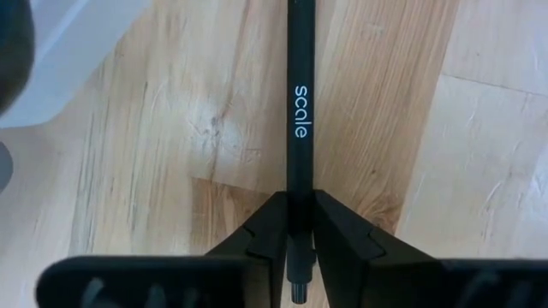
sideways move needed to align with the dark pen @ (299, 102)?
left 2 mm
